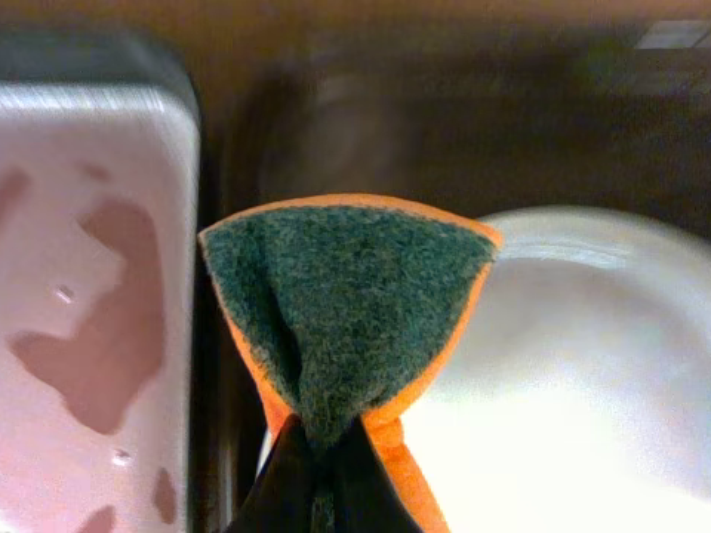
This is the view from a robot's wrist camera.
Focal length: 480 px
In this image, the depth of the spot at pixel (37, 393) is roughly 5.6 inches.
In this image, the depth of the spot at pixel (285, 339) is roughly 3.4 inches.
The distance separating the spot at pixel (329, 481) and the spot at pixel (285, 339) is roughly 1.1 inches.
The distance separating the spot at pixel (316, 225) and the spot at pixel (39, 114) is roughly 4.6 inches.
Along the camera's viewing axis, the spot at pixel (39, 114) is 5.7 inches out.
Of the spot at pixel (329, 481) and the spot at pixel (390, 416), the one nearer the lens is the spot at pixel (329, 481).
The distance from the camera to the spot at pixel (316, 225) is 3.4 inches.
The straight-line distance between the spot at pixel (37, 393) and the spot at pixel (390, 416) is 4.7 inches.
